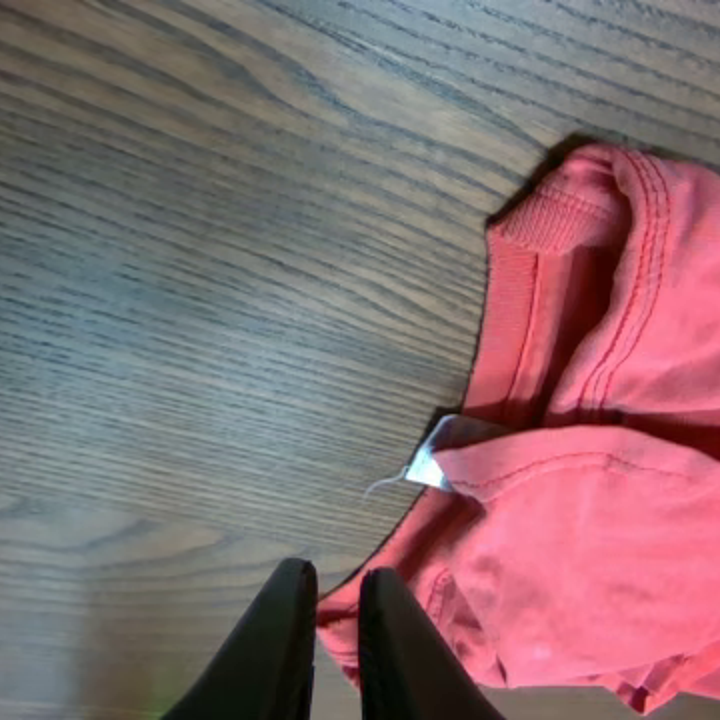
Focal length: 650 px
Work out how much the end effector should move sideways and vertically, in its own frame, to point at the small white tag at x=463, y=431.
40 mm to the right and 40 mm down
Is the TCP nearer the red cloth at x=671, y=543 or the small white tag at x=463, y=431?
The small white tag
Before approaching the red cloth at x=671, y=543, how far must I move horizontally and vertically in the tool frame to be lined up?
125 mm to the right and 97 mm down
